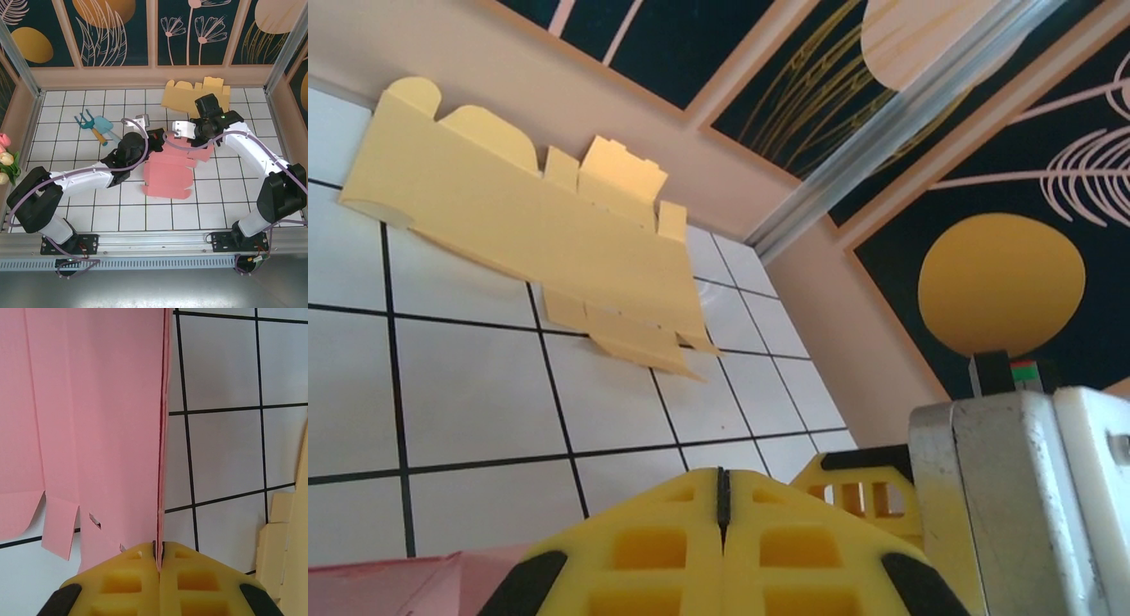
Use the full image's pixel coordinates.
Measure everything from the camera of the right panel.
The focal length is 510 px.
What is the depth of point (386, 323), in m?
0.300
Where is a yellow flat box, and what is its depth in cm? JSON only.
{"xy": [528, 212], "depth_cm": 44.9}
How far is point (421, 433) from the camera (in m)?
0.278
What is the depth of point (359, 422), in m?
0.259
